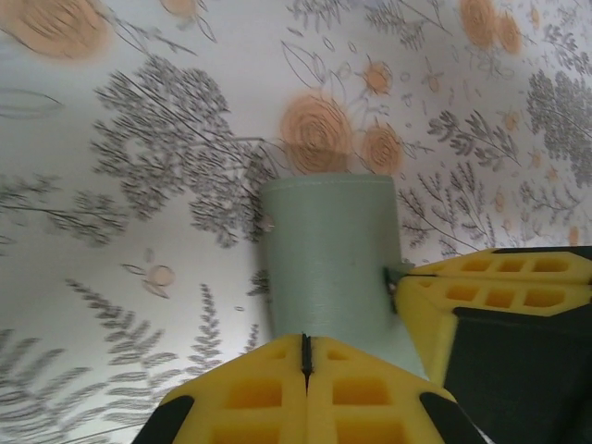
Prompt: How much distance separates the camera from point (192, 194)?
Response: 13.5 cm.

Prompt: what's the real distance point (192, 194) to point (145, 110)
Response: Close to 3.4 cm.

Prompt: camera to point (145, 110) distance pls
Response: Roughly 12.6 cm.

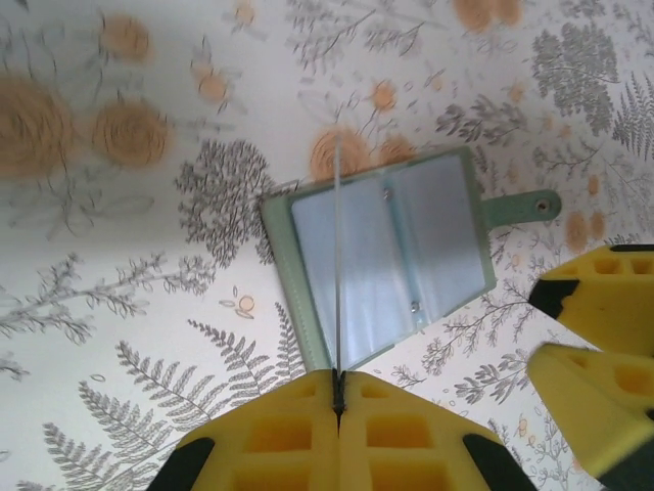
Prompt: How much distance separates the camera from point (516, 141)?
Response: 31.2 cm.

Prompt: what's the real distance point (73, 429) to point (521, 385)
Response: Close to 30.3 cm.

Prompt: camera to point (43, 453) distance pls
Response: Roughly 15.0 cm.

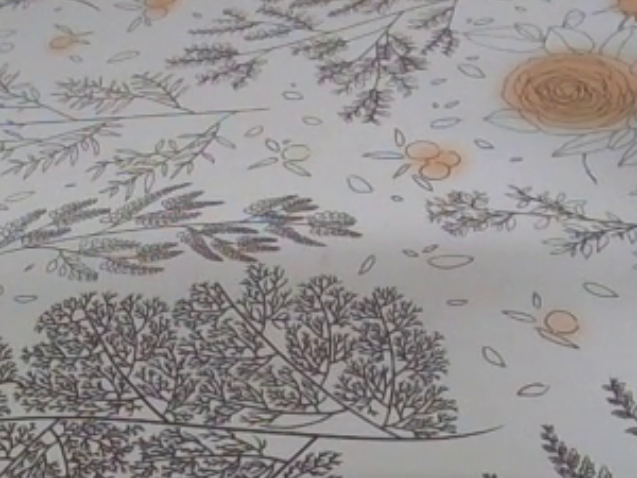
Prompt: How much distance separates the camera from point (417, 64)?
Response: 28.5 cm.

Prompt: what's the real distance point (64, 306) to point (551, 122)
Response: Close to 15.1 cm.

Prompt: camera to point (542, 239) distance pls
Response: Roughly 22.4 cm.

